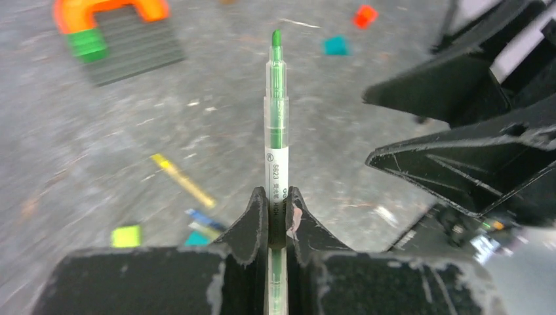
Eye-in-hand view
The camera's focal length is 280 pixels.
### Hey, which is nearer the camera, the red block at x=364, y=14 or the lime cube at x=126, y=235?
the lime cube

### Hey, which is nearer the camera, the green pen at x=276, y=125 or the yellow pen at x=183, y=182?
the green pen

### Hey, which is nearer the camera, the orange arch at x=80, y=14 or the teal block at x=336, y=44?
the orange arch

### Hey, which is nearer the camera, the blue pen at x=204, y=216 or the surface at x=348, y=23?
the blue pen at x=204, y=216

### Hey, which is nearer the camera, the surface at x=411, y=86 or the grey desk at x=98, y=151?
the surface at x=411, y=86

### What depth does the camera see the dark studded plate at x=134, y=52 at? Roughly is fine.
39 centimetres

